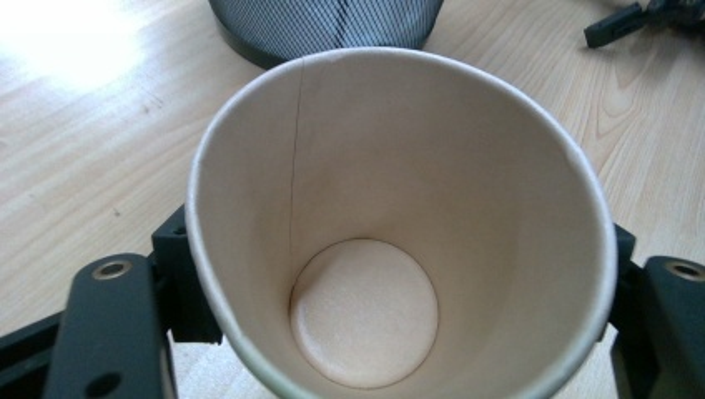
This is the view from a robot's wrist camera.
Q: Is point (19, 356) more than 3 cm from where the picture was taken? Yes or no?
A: yes
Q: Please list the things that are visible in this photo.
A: The photo shows a paper cup, black gripper fingers, part of a dark mesh container, a black object in the upper right corner and a wood-grain surface.
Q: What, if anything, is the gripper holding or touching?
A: An empty paper cup.
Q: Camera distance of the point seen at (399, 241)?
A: 16.2 cm
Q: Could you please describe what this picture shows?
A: The picture looks down into an empty paper cup held between two black gripper fingers above a light wood-grain surface, with part of a dark mesh container behind it.
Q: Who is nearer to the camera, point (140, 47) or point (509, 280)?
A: point (509, 280)
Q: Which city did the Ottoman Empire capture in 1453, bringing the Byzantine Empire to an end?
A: The Ottoman Empire captured Constantinople in 1453.
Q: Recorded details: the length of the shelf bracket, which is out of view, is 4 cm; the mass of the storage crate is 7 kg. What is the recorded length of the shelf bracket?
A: The recorded length of the shelf bracket is 4 cm.
